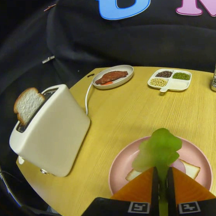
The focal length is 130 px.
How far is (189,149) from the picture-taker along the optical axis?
20.5 centimetres

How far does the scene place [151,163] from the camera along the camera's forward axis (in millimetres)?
138

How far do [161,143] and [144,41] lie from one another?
608 millimetres

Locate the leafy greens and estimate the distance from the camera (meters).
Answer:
(158, 150), 0.143 meters

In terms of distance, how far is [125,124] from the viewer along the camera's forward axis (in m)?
0.35

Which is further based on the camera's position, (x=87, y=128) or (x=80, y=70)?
(x=80, y=70)

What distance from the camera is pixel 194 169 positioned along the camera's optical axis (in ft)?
0.54

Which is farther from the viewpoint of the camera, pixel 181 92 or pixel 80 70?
pixel 80 70

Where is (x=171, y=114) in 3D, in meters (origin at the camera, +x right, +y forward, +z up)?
(0.175, 0.318, -0.020)

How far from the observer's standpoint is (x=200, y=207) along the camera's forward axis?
3.8 cm

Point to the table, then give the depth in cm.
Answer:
(146, 111), 36.3 cm

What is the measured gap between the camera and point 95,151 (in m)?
0.32

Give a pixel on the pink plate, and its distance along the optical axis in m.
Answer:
[115, 169], 0.233 m

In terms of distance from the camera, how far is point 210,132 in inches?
8.92

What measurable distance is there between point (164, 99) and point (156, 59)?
13.44 inches

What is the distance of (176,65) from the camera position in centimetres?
54.4

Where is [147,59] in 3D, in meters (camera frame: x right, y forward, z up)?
(0.185, 0.615, 0.305)

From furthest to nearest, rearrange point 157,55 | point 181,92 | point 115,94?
1. point 157,55
2. point 115,94
3. point 181,92

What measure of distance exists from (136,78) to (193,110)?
12.53 inches

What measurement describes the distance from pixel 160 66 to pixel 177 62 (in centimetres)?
9.7
